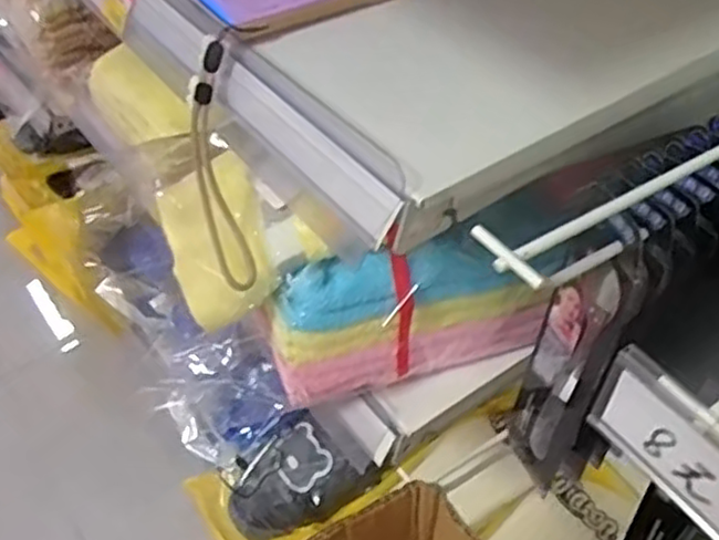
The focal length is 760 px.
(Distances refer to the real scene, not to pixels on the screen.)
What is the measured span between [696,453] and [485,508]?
2.096 ft

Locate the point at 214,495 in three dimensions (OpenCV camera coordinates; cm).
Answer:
(-17.6, 27.2, 91.9)

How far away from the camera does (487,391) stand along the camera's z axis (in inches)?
22.93

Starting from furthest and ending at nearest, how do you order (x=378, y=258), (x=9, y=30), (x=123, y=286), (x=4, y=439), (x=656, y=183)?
(x=4, y=439)
(x=123, y=286)
(x=9, y=30)
(x=378, y=258)
(x=656, y=183)

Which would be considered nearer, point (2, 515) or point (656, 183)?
point (656, 183)

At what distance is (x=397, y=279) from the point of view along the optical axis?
1.625ft

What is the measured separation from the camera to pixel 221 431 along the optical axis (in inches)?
38.11

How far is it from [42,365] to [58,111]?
451mm

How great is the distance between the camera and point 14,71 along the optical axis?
1.245 m

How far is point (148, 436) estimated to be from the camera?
4.463 ft

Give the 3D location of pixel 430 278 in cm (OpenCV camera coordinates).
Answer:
(4.8, 0.6, 50.6)

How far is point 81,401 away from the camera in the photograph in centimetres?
134.4

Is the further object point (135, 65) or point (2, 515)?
point (2, 515)

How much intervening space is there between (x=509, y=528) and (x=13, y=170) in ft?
3.201

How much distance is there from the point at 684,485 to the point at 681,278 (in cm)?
17.5

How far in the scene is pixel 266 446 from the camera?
0.924 metres

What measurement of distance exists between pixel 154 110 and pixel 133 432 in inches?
32.37

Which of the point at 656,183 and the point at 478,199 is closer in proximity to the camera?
the point at 656,183

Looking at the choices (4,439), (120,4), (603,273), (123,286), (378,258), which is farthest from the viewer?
(4,439)

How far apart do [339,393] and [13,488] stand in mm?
1043

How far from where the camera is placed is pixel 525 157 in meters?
0.411

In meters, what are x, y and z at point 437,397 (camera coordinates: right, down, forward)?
(0.058, 0.095, 0.566)

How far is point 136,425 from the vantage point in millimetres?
1357
